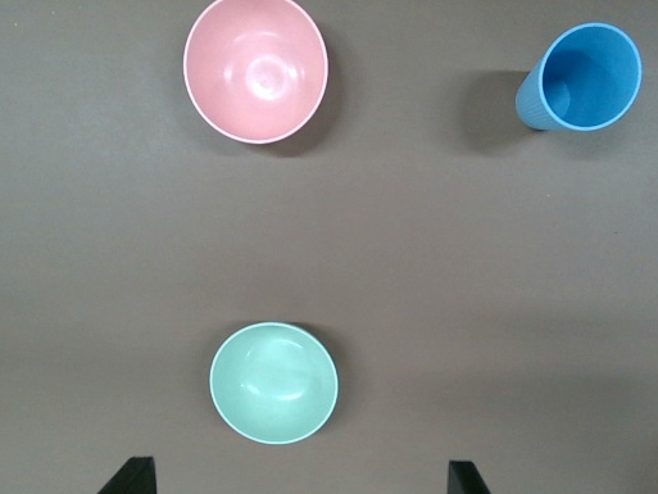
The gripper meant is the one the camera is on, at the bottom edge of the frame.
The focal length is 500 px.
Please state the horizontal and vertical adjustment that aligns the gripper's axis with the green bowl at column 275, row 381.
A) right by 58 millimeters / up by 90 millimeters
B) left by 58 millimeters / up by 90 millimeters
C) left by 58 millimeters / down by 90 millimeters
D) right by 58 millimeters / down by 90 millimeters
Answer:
C)
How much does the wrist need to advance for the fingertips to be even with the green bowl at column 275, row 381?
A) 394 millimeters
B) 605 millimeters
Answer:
A)
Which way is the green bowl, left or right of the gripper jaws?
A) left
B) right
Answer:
A)
